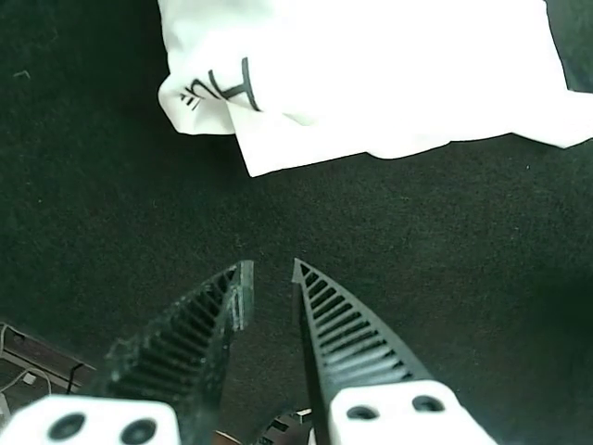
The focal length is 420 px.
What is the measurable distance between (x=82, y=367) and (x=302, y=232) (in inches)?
6.96

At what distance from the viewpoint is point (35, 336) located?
28.1 centimetres

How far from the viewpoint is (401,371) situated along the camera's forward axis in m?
0.088

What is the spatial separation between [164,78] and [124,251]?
10.9 centimetres

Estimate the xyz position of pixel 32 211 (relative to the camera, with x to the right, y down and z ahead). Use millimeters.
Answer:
(-154, -3, 257)

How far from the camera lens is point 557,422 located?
0.302 meters

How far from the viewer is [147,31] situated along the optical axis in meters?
0.222

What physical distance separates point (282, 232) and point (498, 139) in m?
0.131

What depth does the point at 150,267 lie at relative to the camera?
0.267 m

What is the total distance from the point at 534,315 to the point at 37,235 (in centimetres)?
31.8

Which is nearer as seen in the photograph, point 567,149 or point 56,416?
point 56,416

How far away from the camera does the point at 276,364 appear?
290 millimetres

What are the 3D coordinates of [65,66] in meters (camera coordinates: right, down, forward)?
(-0.120, -0.082, 0.230)

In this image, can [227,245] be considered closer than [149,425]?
No

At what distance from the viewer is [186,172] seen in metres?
0.246

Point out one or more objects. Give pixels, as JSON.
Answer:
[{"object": "white shirt", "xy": [371, 55]}]

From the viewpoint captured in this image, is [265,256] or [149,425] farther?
[265,256]

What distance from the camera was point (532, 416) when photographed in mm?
300
